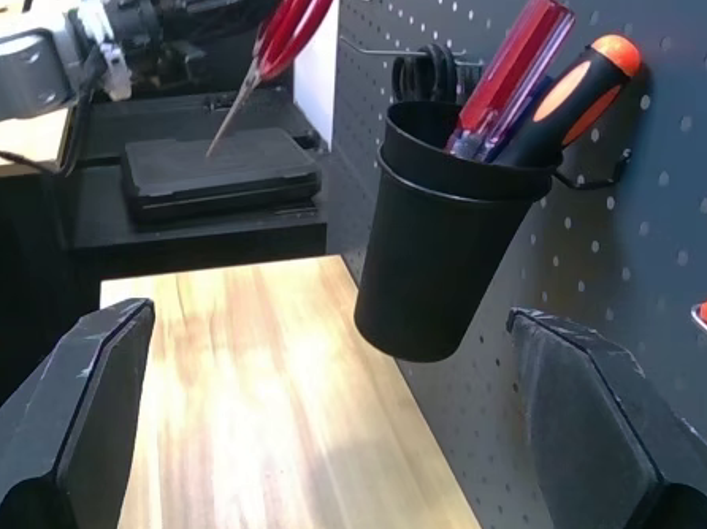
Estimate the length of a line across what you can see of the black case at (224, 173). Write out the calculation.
Physical span ≈ 33.8 cm
Edges: (122, 184), (316, 164)
Span in pixels = sqrt((316 - 122)^2 + (184 - 164)^2) = 195 px
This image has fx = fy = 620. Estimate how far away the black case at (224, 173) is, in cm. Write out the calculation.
Distance = focal length * physical span / span in pixels = 620 * 33.8 / 195 = 107.5 cm
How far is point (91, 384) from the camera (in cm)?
9.2
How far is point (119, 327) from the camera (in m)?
0.107
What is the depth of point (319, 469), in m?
0.513
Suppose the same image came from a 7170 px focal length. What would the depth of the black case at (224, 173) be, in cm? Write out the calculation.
Distance = focal length * physical span / span in pixels = 7170 * 33.8 / 195 = 1242.8 cm
